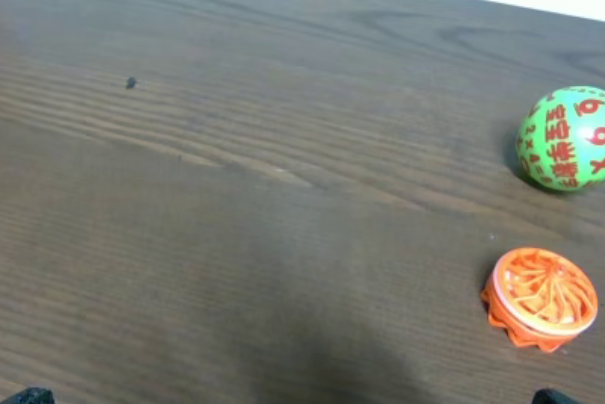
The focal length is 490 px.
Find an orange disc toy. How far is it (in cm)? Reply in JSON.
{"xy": [540, 297], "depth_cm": 24.2}
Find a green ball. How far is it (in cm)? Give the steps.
Pixel: (573, 142)
Edge pixels: (574, 87), (574, 189)
Span in pixels = 189 - 87 = 102 px
True span ≈ 6.3 cm
Distance from the camera = focal length · true span / span in pixels = 490 · 6.3 / 102 = 30.3 cm
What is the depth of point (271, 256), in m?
0.28
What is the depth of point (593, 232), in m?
0.31
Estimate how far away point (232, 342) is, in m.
0.24
